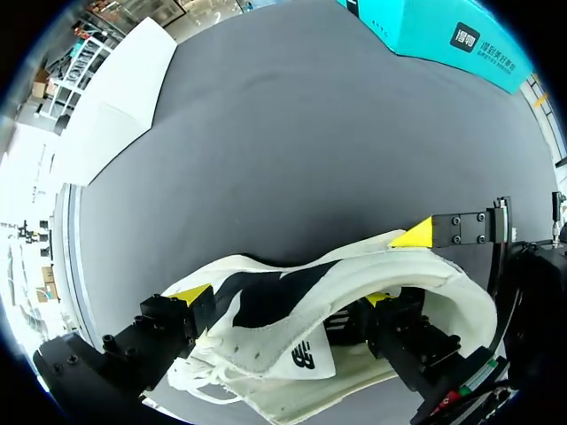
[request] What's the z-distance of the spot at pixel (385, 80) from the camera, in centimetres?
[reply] 15.4 cm
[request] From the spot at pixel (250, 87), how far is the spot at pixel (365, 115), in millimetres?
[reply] 145 mm
